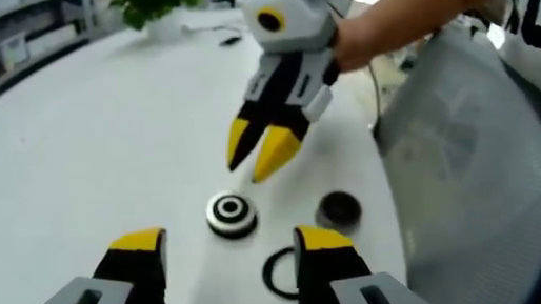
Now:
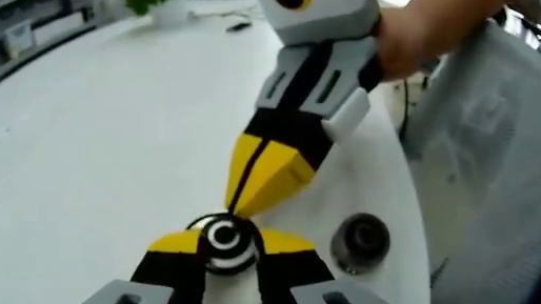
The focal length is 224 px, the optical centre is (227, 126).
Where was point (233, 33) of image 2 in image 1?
[225, 46]
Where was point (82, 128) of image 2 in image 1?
[99, 134]
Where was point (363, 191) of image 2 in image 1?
[338, 175]
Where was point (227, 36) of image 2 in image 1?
[220, 49]
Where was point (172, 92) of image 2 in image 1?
[176, 102]
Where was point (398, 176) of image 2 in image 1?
[369, 162]
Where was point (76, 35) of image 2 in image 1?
[72, 47]
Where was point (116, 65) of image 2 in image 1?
[120, 78]
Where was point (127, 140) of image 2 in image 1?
[143, 142]
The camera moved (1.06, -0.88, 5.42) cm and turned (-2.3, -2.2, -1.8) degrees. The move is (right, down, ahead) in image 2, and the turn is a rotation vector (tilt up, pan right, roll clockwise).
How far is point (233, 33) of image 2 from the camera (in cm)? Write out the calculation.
In image 1: (225, 46)
Lens distortion: too large to triangulate
Estimated depth ≈ 60.3 cm
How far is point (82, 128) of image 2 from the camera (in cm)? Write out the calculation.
In image 1: (99, 134)
Lens distortion: too large to triangulate
Estimated depth ≈ 25.5 cm
